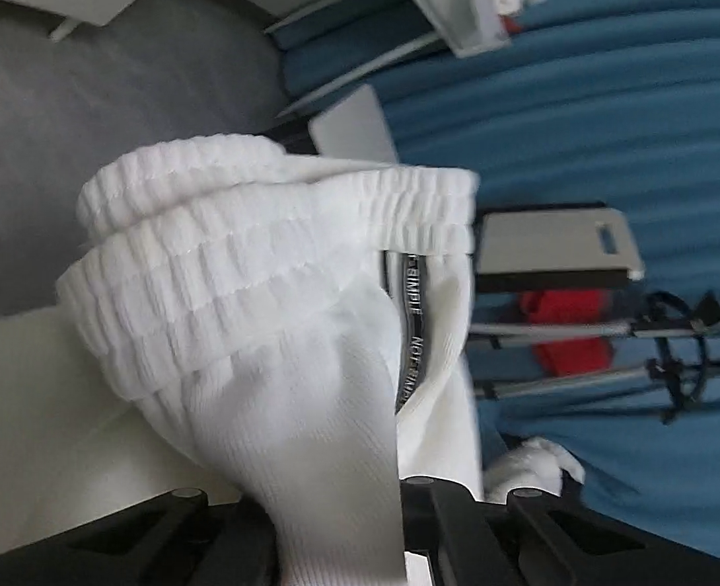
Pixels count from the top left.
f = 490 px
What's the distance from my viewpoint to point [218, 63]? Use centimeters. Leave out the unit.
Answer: 134.1
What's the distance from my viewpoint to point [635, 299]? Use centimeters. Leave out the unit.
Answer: 123.9
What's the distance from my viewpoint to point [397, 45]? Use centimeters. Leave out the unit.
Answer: 145.4
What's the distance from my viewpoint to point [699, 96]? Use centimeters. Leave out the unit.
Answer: 113.3
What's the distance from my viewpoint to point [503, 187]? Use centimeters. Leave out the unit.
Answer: 141.2
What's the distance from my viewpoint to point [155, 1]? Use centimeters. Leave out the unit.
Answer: 112.0
